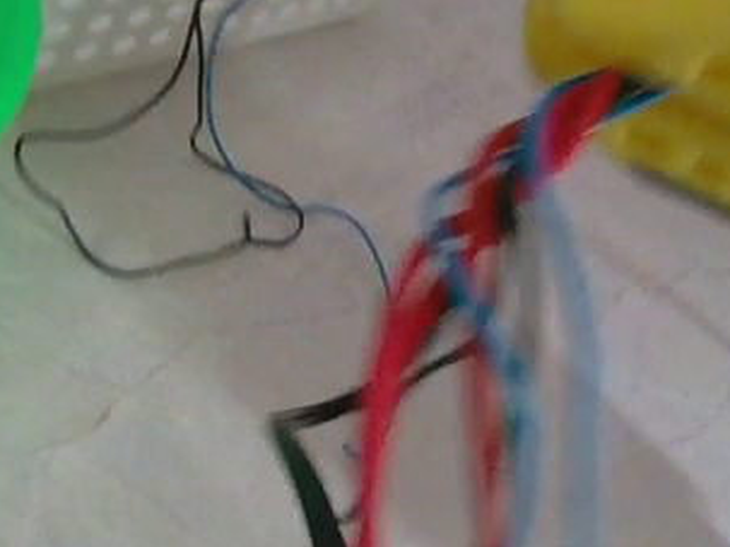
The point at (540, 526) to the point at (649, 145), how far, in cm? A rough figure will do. 21 centimeters
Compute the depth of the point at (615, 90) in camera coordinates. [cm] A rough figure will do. 14 centimeters
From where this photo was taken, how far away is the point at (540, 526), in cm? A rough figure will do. 34 centimeters
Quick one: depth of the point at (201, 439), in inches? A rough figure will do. 11 inches
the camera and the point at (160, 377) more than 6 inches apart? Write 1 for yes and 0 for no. 1
